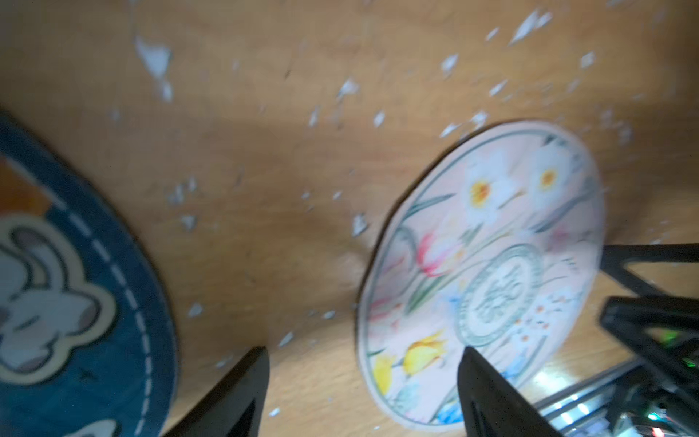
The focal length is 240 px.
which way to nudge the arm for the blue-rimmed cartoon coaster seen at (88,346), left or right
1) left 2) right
1
